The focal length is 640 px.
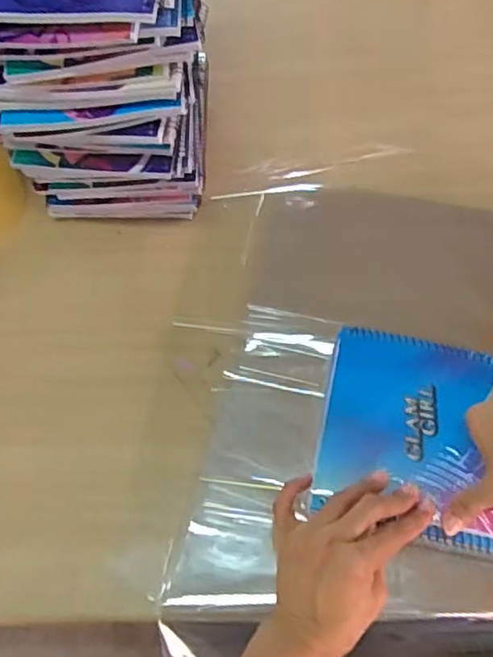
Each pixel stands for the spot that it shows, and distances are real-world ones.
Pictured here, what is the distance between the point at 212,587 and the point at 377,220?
40.8cm

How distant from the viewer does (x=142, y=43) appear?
45.5 cm

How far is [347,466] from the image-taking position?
0.520 m

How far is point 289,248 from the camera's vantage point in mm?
683

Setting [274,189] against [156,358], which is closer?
[156,358]

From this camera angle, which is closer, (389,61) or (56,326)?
(56,326)

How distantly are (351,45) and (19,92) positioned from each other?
1.576ft

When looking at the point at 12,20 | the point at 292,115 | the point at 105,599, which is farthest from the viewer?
the point at 292,115

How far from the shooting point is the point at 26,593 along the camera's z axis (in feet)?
1.806

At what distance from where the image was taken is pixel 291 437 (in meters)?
0.590

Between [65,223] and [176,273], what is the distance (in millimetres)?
140

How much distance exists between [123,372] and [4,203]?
233 millimetres

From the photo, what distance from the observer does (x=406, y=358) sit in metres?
0.551

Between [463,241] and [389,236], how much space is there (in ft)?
0.266

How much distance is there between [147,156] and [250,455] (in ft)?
0.943

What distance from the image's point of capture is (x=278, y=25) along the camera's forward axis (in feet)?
2.707

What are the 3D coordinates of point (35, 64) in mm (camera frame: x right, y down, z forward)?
(-159, -200, 470)

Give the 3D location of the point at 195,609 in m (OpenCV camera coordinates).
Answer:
(-0.042, 0.227, 0.537)

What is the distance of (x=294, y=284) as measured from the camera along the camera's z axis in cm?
67.7

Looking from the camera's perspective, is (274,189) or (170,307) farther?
(274,189)

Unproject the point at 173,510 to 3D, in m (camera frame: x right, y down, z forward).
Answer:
(-0.063, 0.156, 0.564)

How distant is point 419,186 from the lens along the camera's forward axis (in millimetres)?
711

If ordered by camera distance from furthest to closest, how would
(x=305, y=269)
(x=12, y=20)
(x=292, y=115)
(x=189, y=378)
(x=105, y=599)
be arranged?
(x=292, y=115) > (x=305, y=269) > (x=189, y=378) > (x=105, y=599) > (x=12, y=20)
